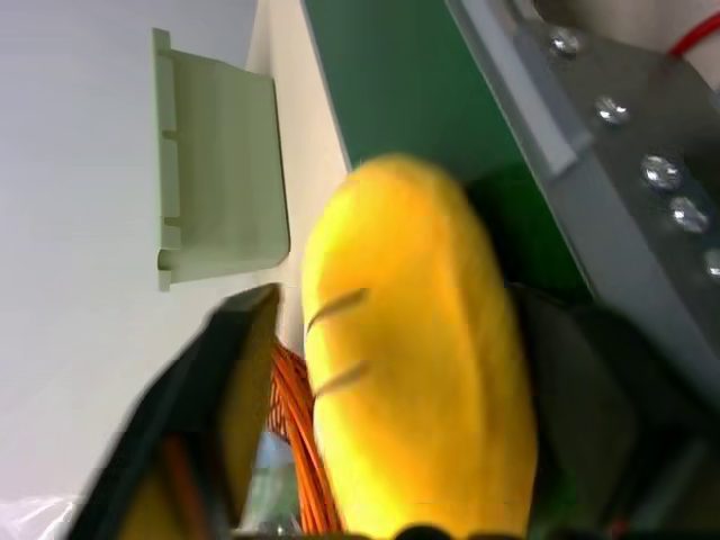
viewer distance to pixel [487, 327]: 9.2 centimetres
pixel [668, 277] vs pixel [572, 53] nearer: pixel [668, 277]
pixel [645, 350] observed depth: 7.5 centimetres
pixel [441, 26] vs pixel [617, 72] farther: pixel [441, 26]
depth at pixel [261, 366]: 9.8 centimetres
